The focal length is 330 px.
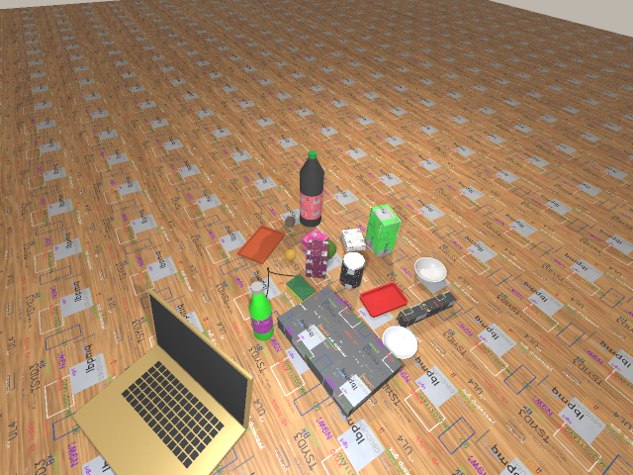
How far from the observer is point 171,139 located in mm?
1752

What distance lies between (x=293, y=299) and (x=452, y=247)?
647 mm

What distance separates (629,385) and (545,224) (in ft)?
2.18

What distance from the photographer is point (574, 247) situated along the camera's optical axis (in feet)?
4.28

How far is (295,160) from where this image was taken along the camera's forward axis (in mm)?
1654

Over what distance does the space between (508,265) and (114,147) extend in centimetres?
186.0

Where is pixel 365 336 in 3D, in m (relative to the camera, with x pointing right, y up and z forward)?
(0.139, -0.282, 0.948)

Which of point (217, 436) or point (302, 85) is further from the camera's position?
point (302, 85)

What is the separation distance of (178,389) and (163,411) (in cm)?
5.7

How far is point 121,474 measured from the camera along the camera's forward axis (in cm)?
74.1

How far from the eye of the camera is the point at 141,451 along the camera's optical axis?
30.39 inches

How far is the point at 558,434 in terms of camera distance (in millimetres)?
841

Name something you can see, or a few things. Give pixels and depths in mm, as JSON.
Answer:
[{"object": "tray", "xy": [383, 299], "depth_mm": 1101}, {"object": "bottle", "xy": [260, 313], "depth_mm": 884}, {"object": "box", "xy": [338, 349], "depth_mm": 918}]

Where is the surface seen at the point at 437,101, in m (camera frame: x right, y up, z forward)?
(0.801, 0.899, 2.207)

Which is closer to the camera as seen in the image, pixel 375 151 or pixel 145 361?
pixel 145 361

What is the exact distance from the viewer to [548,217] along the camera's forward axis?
1428 millimetres

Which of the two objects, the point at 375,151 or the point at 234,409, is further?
the point at 375,151

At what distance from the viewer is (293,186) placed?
4.951 ft
